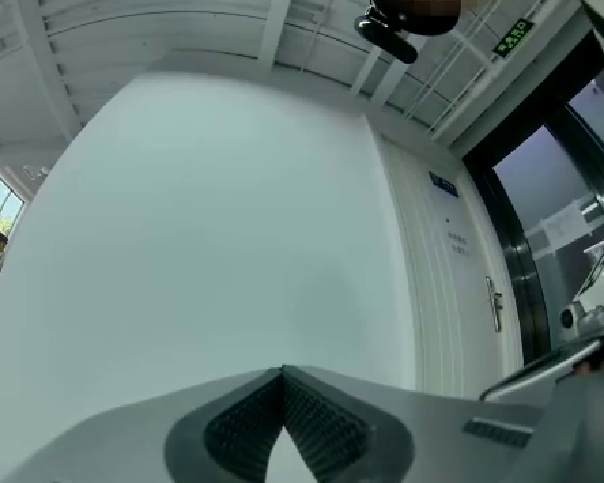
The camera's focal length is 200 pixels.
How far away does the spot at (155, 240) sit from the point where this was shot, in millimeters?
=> 531 millimeters
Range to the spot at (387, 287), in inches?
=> 29.4 inches
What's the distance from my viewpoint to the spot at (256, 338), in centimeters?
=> 50.9 centimeters
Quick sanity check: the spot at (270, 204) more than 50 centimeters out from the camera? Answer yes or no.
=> Yes
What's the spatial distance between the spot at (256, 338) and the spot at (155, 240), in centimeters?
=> 41.9 centimeters
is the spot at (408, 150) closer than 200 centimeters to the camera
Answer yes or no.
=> Yes
